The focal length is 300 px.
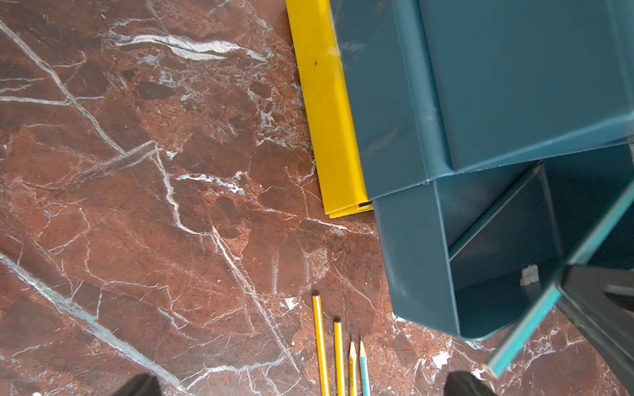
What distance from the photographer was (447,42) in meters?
0.14

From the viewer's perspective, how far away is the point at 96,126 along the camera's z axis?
0.23 metres

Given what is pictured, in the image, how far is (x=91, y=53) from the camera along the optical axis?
0.769 feet

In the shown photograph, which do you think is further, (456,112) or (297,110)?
(297,110)

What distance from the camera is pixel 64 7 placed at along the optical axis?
0.23 meters

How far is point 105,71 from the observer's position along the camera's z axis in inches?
9.28

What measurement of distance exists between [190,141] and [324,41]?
132 mm

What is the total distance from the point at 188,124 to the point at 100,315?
0.512ft

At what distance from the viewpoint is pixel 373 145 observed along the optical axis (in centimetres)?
19.1

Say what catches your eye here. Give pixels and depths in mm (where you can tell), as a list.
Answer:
- open teal drawer (498, 278)
- yellow drawer (318, 95): 252 mm
- counter (62, 186): 211 mm

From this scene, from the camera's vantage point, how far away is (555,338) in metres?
0.37

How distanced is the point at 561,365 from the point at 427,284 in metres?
0.35

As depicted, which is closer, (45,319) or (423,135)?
(423,135)

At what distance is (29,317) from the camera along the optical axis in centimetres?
19.0

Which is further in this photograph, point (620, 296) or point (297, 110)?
point (297, 110)

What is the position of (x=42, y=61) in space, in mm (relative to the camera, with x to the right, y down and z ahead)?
(-209, -97, 221)

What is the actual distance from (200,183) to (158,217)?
0.139 feet

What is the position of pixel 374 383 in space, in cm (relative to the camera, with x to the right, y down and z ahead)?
(5.5, 16.6, 27.5)
